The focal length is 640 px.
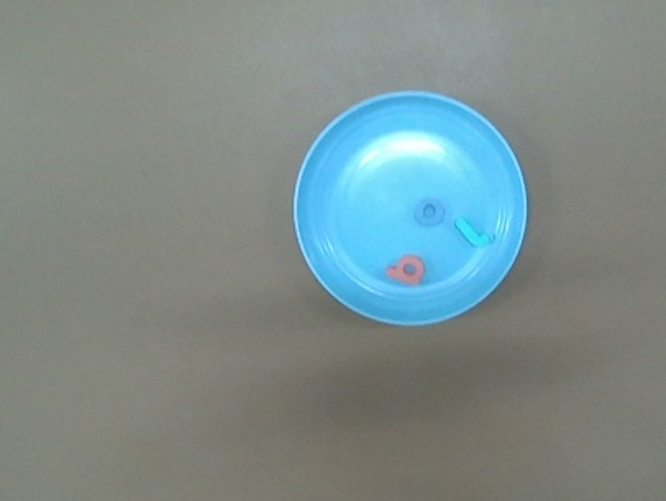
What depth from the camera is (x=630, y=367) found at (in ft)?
1.826

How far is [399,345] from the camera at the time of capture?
579 mm

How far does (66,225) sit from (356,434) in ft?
1.077

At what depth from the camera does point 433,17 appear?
53.3 centimetres

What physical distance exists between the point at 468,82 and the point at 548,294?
198 mm

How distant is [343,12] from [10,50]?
29.0 centimetres

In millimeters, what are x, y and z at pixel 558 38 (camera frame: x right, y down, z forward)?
(188, -176, 523)

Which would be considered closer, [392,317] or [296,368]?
[392,317]

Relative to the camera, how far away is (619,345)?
55.5 centimetres

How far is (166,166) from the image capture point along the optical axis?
57.9 cm

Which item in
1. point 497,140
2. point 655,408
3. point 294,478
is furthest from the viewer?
point 294,478

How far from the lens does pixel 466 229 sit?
1.794 ft

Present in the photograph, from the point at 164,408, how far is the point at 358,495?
8.04 inches

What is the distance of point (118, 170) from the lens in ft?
1.918

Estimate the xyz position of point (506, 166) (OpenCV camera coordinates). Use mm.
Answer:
(146, -70, 530)

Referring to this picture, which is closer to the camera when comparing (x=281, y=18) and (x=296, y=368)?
(x=281, y=18)

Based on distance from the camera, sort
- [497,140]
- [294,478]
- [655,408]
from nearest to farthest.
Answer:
[497,140], [655,408], [294,478]

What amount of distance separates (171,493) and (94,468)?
0.260ft

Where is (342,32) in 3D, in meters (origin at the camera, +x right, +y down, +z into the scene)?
(0.009, -0.183, 0.544)

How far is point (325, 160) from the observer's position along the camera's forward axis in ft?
1.796

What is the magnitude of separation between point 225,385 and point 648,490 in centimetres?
41.7

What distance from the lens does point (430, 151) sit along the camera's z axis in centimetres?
54.4

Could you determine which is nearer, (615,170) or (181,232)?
(615,170)
